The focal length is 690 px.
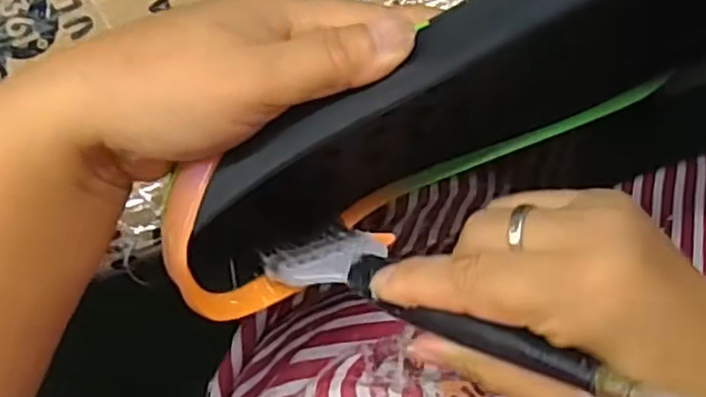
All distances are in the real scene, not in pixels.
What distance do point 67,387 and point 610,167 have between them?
437mm

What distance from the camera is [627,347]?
18.7 centimetres

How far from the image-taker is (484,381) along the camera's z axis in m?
0.221

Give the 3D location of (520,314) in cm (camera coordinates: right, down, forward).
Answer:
(5.0, 3.4, 19.8)

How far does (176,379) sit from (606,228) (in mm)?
347

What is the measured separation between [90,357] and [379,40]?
31.9cm

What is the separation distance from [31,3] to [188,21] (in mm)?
191

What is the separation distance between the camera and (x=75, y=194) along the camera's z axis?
226mm

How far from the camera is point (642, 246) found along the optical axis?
0.193m

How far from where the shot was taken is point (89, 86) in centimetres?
20.7

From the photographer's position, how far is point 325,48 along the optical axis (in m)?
0.211

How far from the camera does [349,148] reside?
268mm

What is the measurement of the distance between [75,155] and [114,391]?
27.8 cm

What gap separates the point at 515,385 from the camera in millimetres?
214

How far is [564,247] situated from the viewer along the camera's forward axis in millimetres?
200

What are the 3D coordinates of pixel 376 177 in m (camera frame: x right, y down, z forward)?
(0.011, -0.009, 0.294)

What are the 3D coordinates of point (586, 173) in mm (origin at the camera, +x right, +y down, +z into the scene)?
(204, -22, 574)
